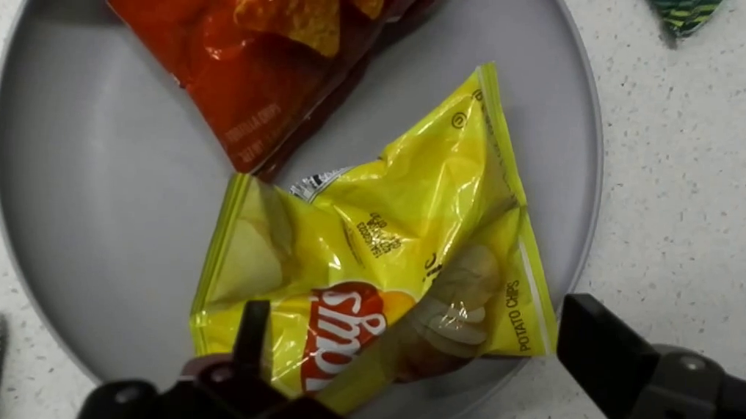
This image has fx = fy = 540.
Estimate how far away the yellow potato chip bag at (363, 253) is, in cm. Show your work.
Physical size ≈ 14.6 cm
Edges: (194, 303), (526, 206)
Size in pixels = √((526 - 194)² + (303 - 206)²) = 346 px
Distance from the camera = focal length × physical size / size in pixels = 540 × 14.6 / 346 = 22.8 cm
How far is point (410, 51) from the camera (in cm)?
24.7
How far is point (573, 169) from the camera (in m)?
0.261
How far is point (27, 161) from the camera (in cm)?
21.4
